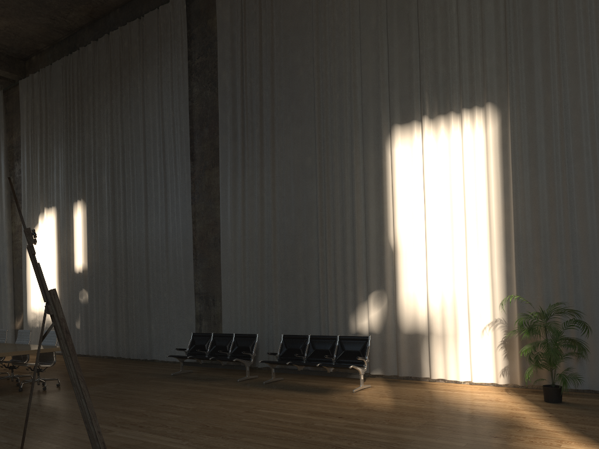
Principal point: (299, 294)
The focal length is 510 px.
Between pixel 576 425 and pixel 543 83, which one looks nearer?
pixel 576 425

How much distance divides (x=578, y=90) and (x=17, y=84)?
16715mm

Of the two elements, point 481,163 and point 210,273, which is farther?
point 210,273

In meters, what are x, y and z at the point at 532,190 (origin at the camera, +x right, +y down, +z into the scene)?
(3.47, -1.55, 7.66)

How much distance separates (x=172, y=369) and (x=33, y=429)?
5.31m

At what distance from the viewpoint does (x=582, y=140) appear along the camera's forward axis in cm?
726

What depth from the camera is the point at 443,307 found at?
845 cm

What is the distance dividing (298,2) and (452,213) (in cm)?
539

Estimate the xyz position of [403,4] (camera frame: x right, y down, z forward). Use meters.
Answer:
(1.79, -4.97, 8.83)

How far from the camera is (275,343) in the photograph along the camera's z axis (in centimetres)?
1042

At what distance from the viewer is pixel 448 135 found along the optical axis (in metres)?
8.40

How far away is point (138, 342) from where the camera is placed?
513 inches

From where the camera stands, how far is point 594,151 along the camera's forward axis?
7187 millimetres

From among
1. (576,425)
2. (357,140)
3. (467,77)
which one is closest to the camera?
(576,425)

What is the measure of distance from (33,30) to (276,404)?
1383 cm

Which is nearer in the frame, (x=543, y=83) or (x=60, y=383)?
(x=543, y=83)

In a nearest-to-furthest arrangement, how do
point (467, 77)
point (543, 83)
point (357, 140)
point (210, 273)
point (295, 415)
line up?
point (295, 415), point (543, 83), point (467, 77), point (357, 140), point (210, 273)

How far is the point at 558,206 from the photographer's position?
743cm

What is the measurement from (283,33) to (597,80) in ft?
19.3

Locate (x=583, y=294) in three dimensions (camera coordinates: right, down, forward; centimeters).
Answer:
(404, 1, 731)

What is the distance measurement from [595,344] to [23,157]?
16546 millimetres

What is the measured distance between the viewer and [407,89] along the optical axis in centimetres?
880

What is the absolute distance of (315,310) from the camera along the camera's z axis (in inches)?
391
